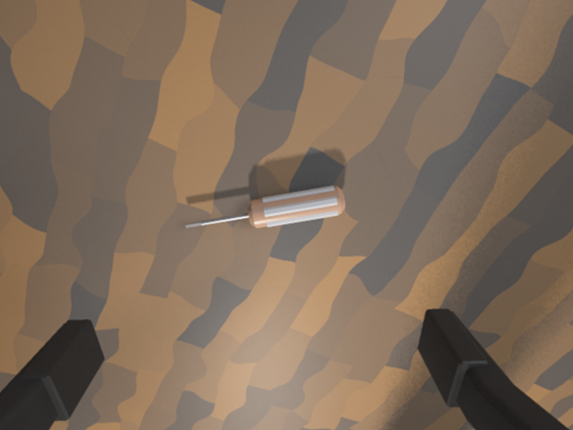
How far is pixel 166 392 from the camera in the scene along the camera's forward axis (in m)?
0.27

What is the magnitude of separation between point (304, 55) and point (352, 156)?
0.06 m

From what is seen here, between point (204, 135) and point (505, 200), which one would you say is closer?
point (204, 135)

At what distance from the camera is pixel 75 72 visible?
162mm

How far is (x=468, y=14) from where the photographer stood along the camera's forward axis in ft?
0.52

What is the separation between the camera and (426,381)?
0.28 m

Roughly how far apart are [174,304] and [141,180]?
9.6cm

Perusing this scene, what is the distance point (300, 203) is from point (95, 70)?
12.9cm

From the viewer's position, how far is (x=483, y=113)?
18.0 cm

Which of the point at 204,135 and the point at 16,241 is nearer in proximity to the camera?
the point at 204,135

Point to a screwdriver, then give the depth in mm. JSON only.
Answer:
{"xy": [288, 208], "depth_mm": 180}

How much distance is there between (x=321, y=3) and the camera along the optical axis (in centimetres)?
15.4

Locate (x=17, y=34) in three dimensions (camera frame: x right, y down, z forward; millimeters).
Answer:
(-134, -90, 154)

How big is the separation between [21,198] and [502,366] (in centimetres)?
38.4

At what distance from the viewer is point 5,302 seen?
0.22 metres

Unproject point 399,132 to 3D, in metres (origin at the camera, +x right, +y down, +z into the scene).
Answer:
(0.066, -0.048, 0.183)

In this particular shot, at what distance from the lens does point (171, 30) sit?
156 mm

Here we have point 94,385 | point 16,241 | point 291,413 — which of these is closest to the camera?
point 16,241
